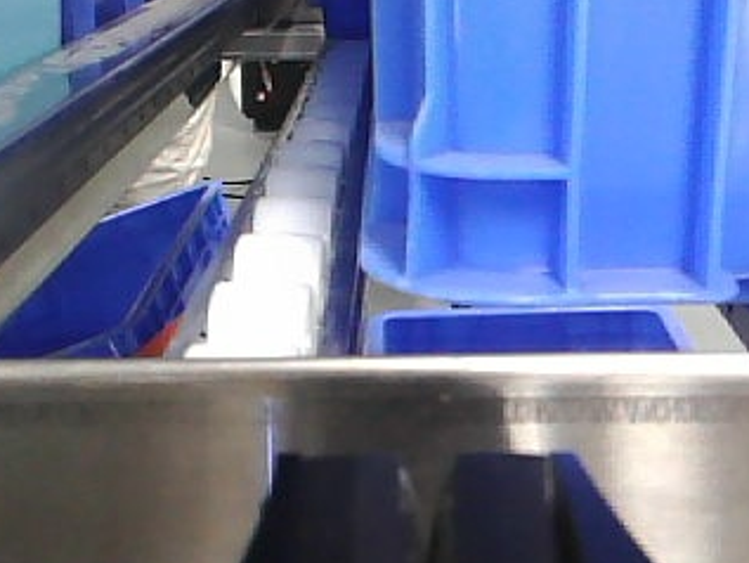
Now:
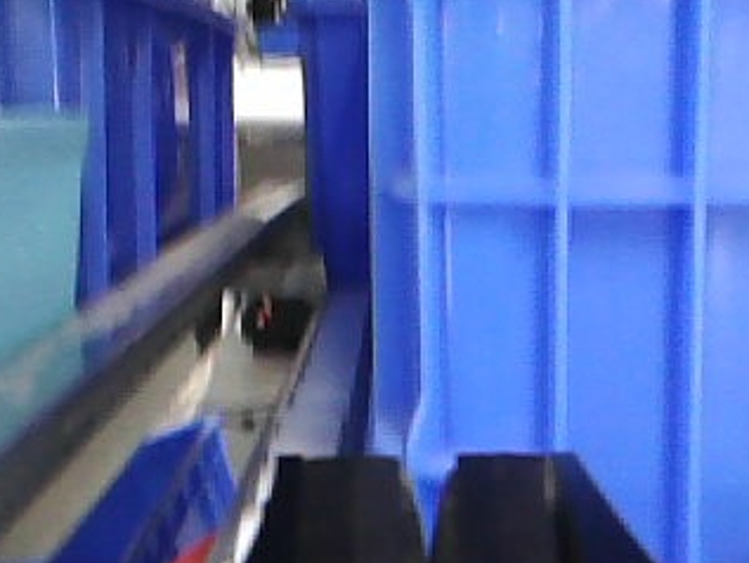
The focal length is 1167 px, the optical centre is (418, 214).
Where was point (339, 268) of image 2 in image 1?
[338, 22]
